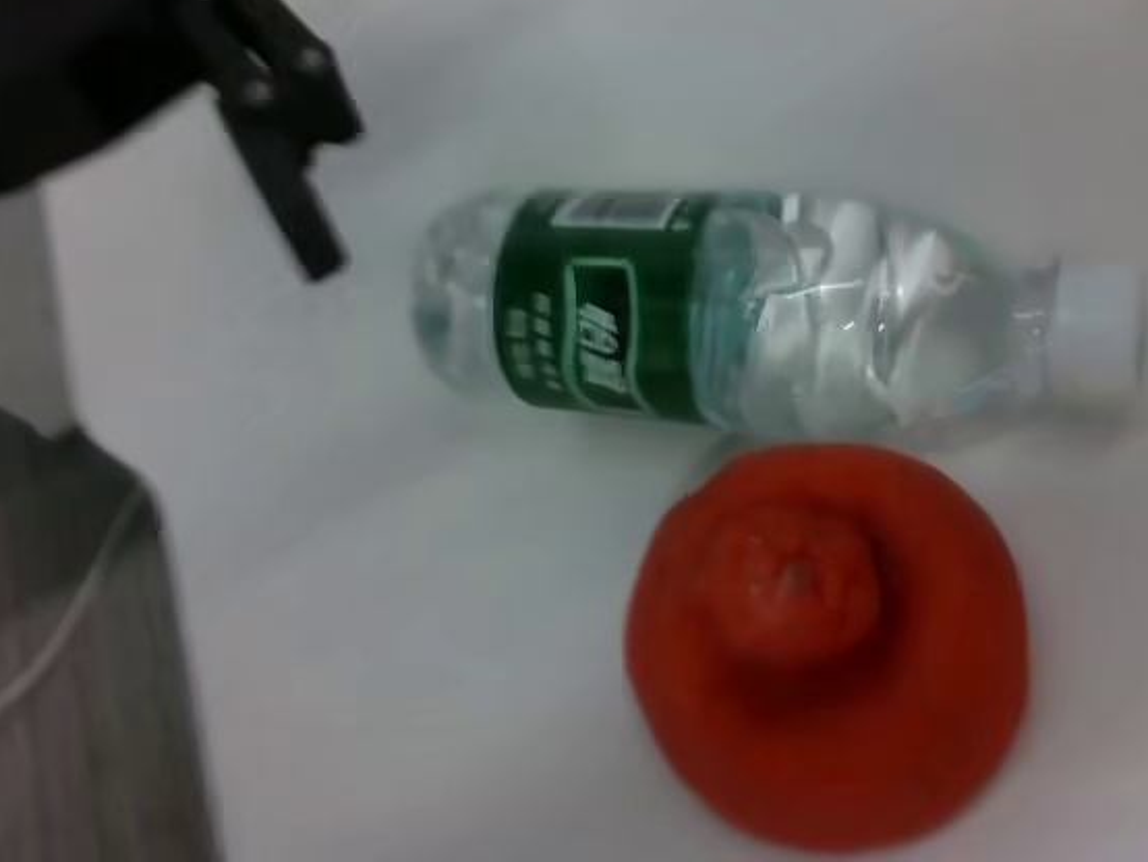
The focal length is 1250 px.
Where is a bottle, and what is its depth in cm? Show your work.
Pixel: (767, 313)
Opposite edges: (413, 298), (1141, 333)
Size in pixels = sqrt((1141 - 413)^2 + (333 - 298)^2) = 729 px
True size: about 17.6 cm
Distance = focal length * true size / size in pixels = 1250 * 17.6 / 729 = 30.2 cm
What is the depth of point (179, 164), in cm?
45.3
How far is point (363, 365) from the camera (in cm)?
38.1
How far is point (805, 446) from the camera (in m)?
0.304
